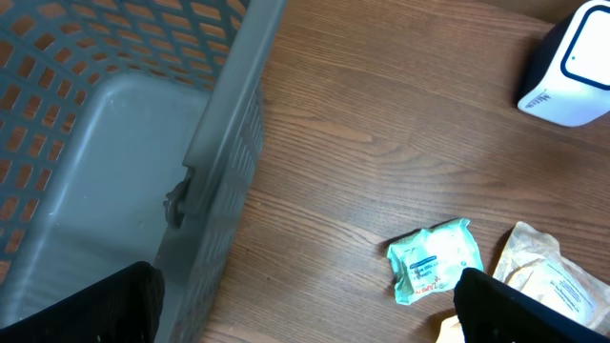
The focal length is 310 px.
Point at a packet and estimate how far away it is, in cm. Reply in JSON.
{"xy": [431, 255], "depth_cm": 36.6}
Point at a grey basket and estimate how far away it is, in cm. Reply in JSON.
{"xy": [119, 66], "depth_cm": 38.2}
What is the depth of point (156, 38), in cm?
30.1
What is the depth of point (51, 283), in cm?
35.9
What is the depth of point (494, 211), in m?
0.40
